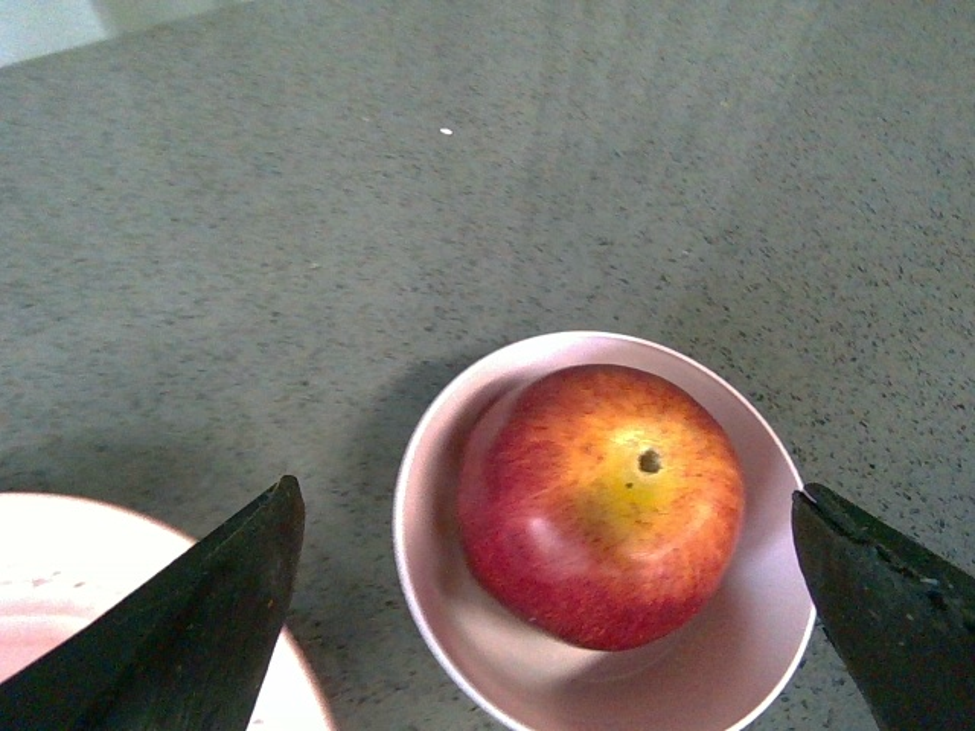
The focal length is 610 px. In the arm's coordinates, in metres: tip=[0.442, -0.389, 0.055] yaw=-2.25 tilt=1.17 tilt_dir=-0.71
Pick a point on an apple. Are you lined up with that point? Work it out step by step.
Apple: at (600, 491)
Going straight down, the gripper lands at: (483, 641)
Offset right in the image ≈ 0.023 m
Offset up in the image ≈ 0.022 m
Image right, in the arm's axes = (cos(yaw), sin(yaw)) = (cos(-2.25), sin(-2.25)) = (-0.628, -0.778)
Image up, in the arm's axes = (-sin(yaw), cos(yaw)) = (0.778, -0.628)
Move = offset right × image right + offset up × image up = 0.023 × (-0.628, -0.778) + 0.022 × (0.778, -0.628) = (0.003, -0.032) m
Target = tip + move = (0.442, -0.389) + (0.003, -0.032) = (0.445, -0.421) m
Length of the move = √(0.003² + (-0.032)²) = 0.032 m
Lined up (within 0.02 m)? 0.032 ≥ 0.02, so no
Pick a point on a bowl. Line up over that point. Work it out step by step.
Bowl: at (716, 670)
Going straight down, the gripper lands at: (483, 641)
Offset right in the image ≈ 0.059 m
Offset up in the image ≈ -0.011 m
Image right, in the arm's axes = (cos(yaw), sin(yaw)) = (cos(-2.25), sin(-2.25)) = (-0.628, -0.778)
Image up, in the arm's axes = (-sin(yaw), cos(yaw)) = (0.778, -0.628)
Move = offset right × image right + offset up × image up = 0.059 × (-0.628, -0.778) + (-0.011) × (0.778, -0.628) = (-0.046, -0.039) m
Target = tip + move = (0.442, -0.389) + (-0.046, -0.039) = (0.396, -0.428) m
Length of the move = √((-0.046)² + (-0.039)²) = 0.060 m
Lined up already (within 0.02 m)? 0.060 ≥ 0.02, so no
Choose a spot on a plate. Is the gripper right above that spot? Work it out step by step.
Plate: at (76, 555)
Going straight down, the gripper lands at: (483, 641)
Offset right in the image ≈ -0.124 m
Offset up in the image ≈ 0.021 m
Image right, in the arm's axes = (cos(yaw), sin(yaw)) = (cos(-2.25), sin(-2.25)) = (-0.628, -0.778)
Image up, in the arm's axes = (-sin(yaw), cos(yaw)) = (0.778, -0.628)
Move = offset right × image right + offset up × image up = -0.124 × (-0.628, -0.778) + 0.021 × (0.778, -0.628) = (0.094, 0.083) m
Target = tip + move = (0.442, -0.389) + (0.094, 0.083) = (0.536, -0.306) m
Length of the move = √(0.094² + 0.083²) = 0.125 m
Lined up (within 0.02 m)? 0.125 ≥ 0.02, so no
